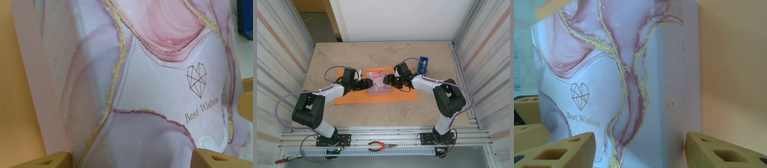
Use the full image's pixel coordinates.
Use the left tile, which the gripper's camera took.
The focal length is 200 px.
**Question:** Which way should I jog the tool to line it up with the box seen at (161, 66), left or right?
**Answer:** right

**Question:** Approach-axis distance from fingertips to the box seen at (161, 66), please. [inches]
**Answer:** approximately 0.9 inches

